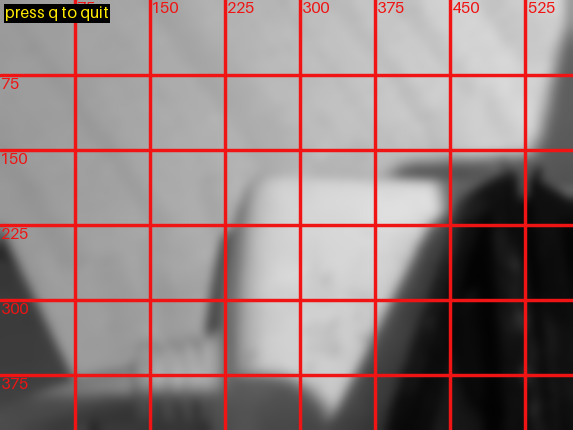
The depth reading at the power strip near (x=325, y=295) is 0.130 metres.
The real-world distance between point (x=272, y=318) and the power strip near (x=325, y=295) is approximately 0.008 metres.
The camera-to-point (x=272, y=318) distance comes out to 0.129 metres.
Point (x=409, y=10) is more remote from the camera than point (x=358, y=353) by 0.061 metres.
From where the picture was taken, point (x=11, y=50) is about 0.185 metres away.
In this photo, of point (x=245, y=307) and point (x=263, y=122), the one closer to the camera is point (x=245, y=307).
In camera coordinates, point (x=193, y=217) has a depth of 0.178 metres.
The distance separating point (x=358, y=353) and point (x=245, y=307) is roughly 0.017 metres.
